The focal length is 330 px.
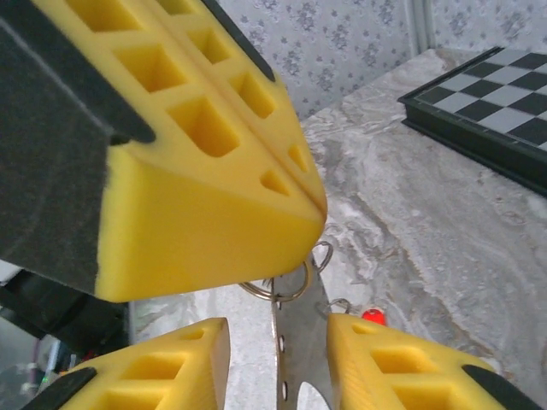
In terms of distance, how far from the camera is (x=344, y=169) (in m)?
0.50

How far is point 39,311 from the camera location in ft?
1.10

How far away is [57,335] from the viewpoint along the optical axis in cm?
37.1

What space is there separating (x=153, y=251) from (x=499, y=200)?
399mm

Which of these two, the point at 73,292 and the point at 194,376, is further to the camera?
the point at 73,292

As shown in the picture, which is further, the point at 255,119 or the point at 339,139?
the point at 339,139

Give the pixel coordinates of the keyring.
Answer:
(280,290)

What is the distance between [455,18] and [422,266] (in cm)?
57.3

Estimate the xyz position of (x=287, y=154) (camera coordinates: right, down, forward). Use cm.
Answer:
(0.2, -1.0, 6.4)

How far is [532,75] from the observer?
0.42 metres

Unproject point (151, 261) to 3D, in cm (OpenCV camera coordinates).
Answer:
(-1.9, 0.9, 5.2)

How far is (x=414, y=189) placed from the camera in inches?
16.32

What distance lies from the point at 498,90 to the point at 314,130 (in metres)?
0.29

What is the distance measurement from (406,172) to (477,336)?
0.23m

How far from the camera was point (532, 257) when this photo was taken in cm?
29.6

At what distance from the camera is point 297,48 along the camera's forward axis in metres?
0.66

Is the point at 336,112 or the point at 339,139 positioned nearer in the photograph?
the point at 339,139

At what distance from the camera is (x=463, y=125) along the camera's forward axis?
0.40m

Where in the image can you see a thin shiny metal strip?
[288,367]
